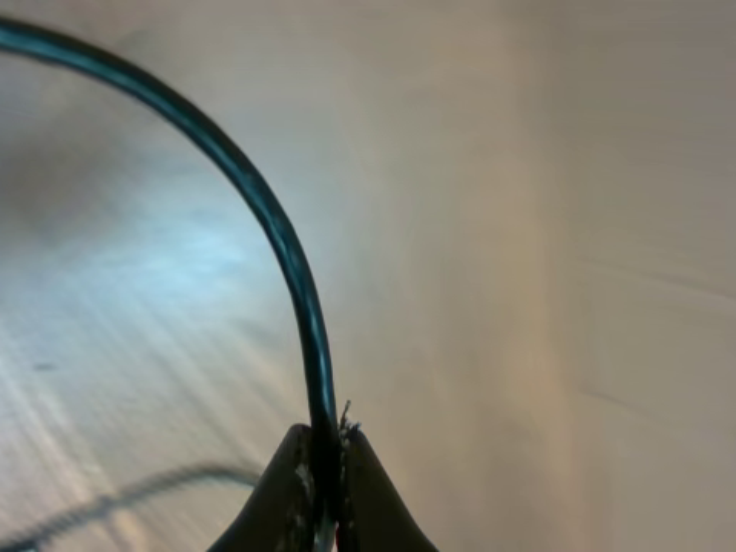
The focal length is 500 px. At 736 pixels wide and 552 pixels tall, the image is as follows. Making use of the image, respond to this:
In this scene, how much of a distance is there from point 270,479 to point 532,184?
335 millimetres

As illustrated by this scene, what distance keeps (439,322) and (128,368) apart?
204 mm

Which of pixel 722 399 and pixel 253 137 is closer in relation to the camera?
pixel 253 137

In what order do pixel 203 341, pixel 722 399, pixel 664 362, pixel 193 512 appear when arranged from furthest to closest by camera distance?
pixel 664 362
pixel 722 399
pixel 193 512
pixel 203 341

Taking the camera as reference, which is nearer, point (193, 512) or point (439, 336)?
point (193, 512)

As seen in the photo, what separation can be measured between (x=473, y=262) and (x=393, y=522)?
1.007 ft

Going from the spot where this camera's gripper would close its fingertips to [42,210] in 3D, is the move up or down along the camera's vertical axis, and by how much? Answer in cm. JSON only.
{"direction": "up", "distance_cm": 6.4}

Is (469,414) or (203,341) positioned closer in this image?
(203,341)

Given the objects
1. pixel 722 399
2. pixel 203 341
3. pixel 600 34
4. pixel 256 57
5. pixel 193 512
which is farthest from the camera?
pixel 722 399

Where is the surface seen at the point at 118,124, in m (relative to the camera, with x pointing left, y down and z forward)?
(0.118, -0.071, 0.226)

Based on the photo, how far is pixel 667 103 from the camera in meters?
0.313

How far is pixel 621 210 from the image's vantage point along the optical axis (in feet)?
1.221

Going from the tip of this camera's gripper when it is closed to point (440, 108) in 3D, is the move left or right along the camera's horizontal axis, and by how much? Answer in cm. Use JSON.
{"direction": "right", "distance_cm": 5.2}

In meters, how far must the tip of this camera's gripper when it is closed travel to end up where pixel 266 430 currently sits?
0.231

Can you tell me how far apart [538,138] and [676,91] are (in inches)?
3.23

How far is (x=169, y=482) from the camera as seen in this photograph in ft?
0.943

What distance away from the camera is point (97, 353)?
24.8 centimetres

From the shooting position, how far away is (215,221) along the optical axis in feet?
0.854

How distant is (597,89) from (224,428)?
32.8cm

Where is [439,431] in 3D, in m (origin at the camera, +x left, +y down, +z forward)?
(-0.054, 0.120, 0.386)

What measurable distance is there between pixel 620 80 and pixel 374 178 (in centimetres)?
17.4

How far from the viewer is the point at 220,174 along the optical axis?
255mm

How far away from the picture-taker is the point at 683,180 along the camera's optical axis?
0.326 metres

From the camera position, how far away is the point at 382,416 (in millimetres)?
354

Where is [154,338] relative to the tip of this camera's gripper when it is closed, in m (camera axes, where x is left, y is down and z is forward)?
(0.108, 0.000, 0.165)

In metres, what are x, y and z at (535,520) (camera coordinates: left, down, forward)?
(-0.159, 0.233, 0.483)

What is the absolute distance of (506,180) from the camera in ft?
1.152
